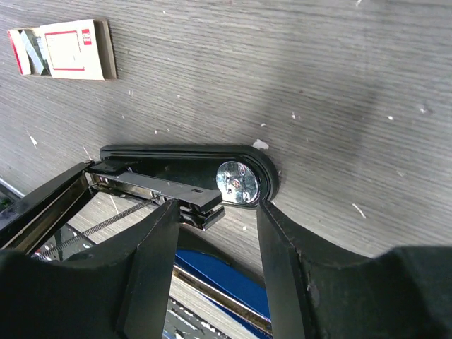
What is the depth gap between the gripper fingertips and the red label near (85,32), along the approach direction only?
11.0 centimeters
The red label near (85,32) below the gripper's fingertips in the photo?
no
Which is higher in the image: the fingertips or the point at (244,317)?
the fingertips
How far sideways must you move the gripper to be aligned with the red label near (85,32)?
9.0 centimeters left
